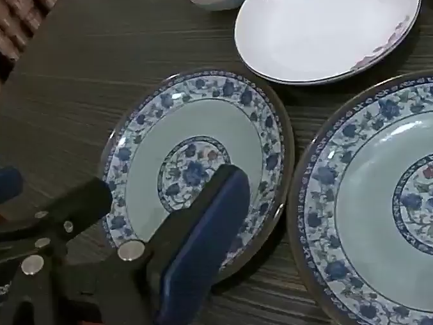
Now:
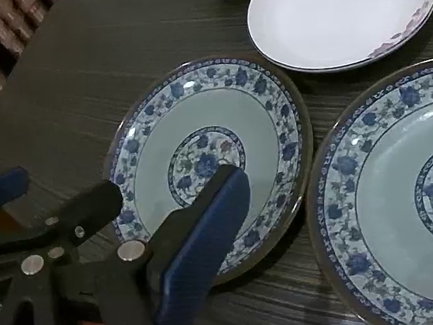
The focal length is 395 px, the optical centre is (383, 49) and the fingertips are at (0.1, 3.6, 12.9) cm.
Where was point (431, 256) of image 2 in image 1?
[407, 265]
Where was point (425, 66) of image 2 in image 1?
[404, 79]
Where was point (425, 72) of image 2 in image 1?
[404, 85]
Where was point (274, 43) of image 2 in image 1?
[259, 55]
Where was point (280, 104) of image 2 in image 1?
[265, 115]
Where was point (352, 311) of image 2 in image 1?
[330, 316]
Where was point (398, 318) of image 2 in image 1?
[374, 324]
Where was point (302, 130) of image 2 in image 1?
[285, 141]
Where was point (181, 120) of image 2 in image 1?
[171, 130]
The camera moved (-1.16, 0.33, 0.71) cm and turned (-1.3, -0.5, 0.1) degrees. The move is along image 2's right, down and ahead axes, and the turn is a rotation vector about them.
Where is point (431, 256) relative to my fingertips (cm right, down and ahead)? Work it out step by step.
Same point in image 1: (407, 265)
Lens distortion: too large to triangulate
Depth by eye ≈ 20.8 cm
Right of the camera ≈ 2.8 cm
Down from the camera ≈ 12.2 cm
From the fingertips = (right, down, depth) − fingertips = (2.8, 12.2, 20.8) − (0.1, 3.6, 12.9) = (2.7, 8.6, 7.9) cm
Between the fingers? no
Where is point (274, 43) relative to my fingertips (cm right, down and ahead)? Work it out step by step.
Same point in image 1: (259, 55)
Lens distortion: too large to triangulate
Depth by eye ≈ 32.2 cm
Right of the camera ≈ -9.2 cm
Down from the camera ≈ -0.5 cm
From the fingertips = (right, down, depth) − fingertips = (-9.2, -0.5, 32.2) − (0.1, 3.6, 12.9) = (-9.3, -4.1, 19.3) cm
Between the fingers? no
